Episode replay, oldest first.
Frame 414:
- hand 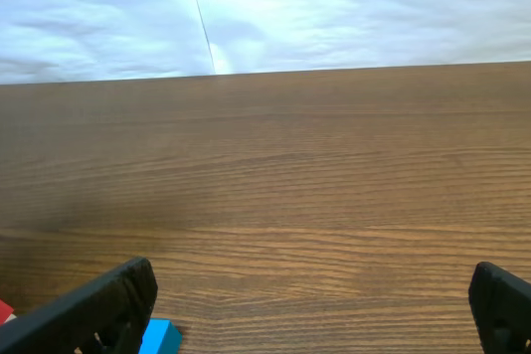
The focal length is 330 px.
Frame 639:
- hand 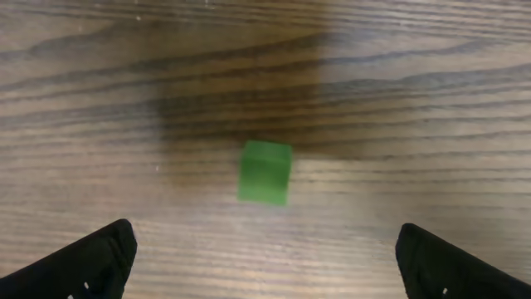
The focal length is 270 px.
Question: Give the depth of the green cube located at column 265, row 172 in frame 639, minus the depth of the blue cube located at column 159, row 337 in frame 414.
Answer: -78 mm

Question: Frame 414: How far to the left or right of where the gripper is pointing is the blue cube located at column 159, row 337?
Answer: left 104 mm

